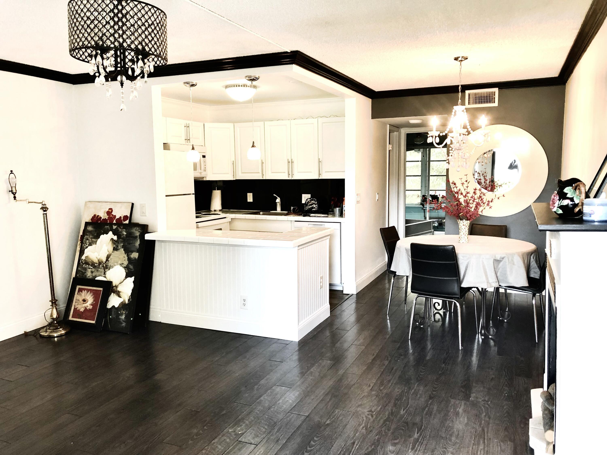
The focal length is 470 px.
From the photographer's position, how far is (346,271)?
5.84m

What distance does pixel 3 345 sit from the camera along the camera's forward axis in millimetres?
4152

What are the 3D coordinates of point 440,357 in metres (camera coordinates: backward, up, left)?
(-3.77, -1.05, -1.10)

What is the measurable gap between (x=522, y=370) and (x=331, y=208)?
3621 millimetres

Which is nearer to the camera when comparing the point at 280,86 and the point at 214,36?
the point at 214,36

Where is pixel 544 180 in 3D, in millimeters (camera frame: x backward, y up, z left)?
(-5484, 549, -2831)

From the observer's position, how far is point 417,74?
495 cm

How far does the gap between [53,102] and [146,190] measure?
4.13 feet

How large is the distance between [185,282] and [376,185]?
317 centimetres

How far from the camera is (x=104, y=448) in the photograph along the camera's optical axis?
8.36 feet

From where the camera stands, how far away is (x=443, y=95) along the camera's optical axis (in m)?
5.84

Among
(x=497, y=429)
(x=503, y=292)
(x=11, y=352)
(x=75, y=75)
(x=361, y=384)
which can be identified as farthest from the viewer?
(x=503, y=292)

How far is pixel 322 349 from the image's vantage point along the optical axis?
397 centimetres

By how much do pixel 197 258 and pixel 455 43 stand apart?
9.68ft

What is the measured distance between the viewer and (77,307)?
4.63m

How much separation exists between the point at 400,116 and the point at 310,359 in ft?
11.9

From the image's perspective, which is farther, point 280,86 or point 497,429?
point 280,86

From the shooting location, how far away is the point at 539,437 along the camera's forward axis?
2191mm

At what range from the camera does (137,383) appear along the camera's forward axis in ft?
10.9

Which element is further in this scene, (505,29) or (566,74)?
(566,74)

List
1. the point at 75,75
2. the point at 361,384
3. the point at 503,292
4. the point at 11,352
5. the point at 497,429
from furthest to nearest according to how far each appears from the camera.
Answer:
the point at 503,292 > the point at 75,75 > the point at 11,352 > the point at 361,384 > the point at 497,429

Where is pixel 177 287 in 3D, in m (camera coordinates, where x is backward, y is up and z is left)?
(-4.64, -0.60, 1.25)

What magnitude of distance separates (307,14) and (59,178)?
10.5 ft
